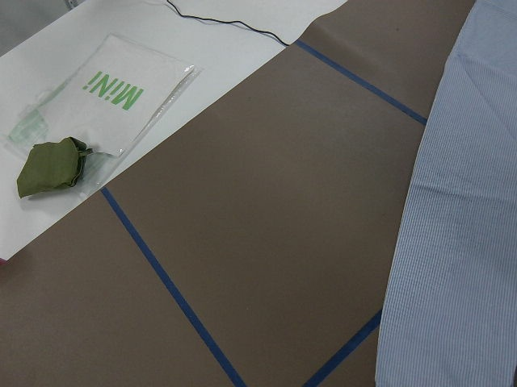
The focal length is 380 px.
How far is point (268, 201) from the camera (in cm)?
50.8
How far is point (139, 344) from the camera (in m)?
0.451
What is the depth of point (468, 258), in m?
0.422
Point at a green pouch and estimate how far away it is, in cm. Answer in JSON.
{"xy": [52, 165], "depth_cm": 70.8}
